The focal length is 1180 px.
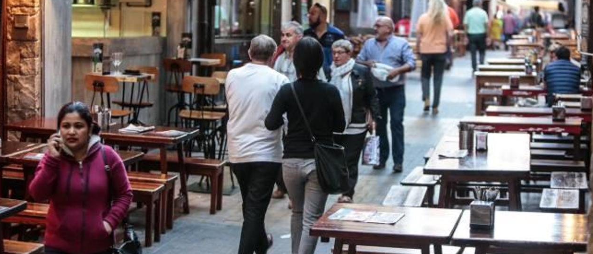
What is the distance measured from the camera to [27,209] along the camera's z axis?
905 centimetres

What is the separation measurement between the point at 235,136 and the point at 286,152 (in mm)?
513

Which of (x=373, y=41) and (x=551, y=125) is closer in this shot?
(x=551, y=125)

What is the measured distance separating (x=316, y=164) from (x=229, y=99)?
1029 millimetres

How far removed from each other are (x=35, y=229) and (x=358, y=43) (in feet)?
39.5

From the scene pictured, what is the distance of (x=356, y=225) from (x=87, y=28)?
38.8 ft

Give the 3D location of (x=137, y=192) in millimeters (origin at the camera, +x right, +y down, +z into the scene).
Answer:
(-1324, 549, 9813)

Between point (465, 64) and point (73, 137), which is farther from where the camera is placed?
point (465, 64)

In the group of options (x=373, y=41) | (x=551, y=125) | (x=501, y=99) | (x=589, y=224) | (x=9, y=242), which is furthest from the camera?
(x=501, y=99)

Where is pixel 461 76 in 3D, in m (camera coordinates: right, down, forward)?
(4.46, -1.36, 31.80)

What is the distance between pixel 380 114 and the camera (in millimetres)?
14086

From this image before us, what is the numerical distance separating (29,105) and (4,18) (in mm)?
992

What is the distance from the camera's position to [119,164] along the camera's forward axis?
21.7 feet

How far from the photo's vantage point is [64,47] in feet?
42.7

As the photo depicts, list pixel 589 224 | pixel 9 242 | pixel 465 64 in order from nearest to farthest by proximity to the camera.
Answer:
1. pixel 589 224
2. pixel 9 242
3. pixel 465 64

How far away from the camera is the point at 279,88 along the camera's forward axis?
8.41 m

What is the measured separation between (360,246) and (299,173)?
2.62 feet

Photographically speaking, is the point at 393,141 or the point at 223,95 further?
the point at 223,95

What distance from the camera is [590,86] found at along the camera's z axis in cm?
1561

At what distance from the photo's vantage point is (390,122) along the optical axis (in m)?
14.5

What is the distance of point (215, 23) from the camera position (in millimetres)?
18874

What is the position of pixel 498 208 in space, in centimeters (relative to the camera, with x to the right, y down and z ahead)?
(207, 84, 1206)

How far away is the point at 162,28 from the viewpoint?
699 inches
